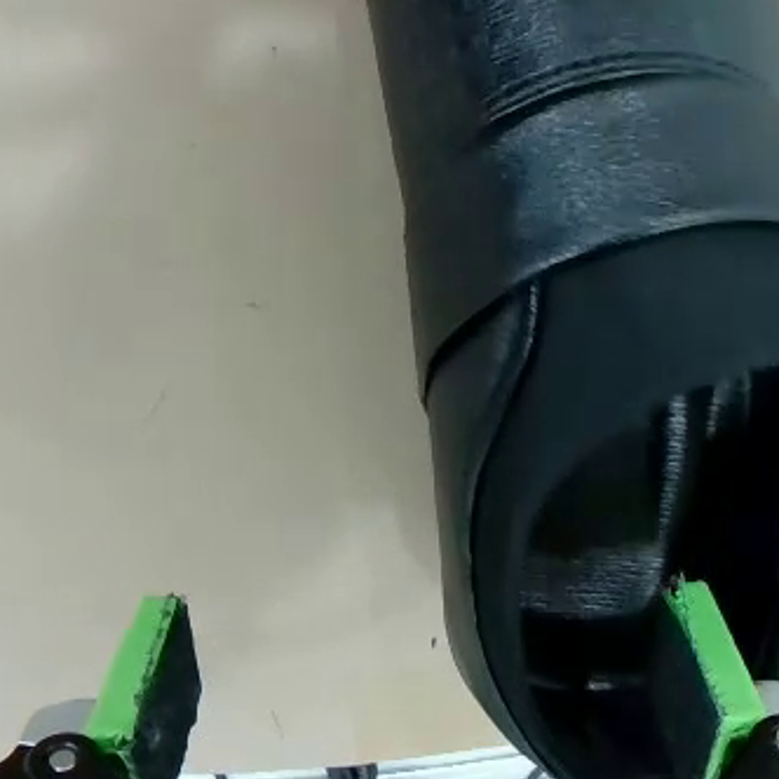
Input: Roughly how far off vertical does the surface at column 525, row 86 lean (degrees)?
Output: 36
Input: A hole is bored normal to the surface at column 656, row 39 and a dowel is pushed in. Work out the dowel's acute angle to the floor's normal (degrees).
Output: 36
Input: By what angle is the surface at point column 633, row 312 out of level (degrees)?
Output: 34
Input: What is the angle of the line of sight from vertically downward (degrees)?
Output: 26
